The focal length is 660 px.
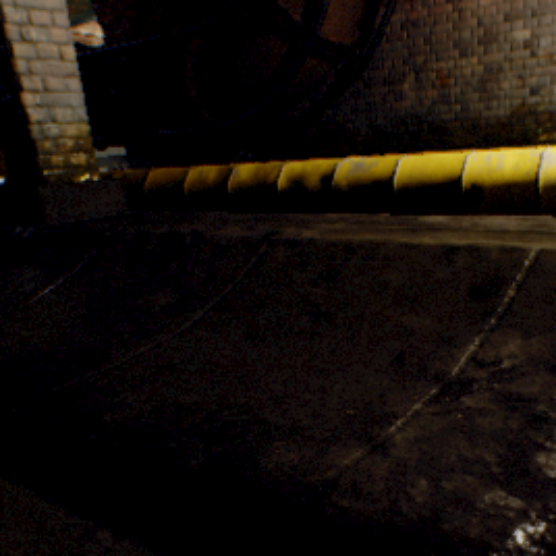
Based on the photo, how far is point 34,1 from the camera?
4.78 metres

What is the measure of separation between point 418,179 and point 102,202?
216 cm

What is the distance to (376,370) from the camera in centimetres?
201

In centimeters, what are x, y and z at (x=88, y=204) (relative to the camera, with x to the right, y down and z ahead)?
(-123, -43, 491)

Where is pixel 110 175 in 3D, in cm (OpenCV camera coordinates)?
(-141, -82, 649)

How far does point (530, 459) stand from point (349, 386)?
66 cm

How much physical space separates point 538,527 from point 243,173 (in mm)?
4487

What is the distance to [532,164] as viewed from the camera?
13.2 feet

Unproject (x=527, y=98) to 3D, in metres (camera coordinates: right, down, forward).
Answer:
(2.75, -1.90, 7.39)

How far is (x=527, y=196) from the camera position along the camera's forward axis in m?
4.01

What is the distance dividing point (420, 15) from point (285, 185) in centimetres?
415

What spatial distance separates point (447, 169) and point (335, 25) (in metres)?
3.91

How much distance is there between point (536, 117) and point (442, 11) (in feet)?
5.35

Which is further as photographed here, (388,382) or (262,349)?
(262,349)

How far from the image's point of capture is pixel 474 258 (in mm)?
2303

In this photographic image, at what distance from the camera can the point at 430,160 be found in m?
4.44

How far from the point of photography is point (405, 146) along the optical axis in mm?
8637

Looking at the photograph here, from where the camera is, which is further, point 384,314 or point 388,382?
point 384,314

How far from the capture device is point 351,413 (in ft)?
5.88

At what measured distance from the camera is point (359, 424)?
173cm
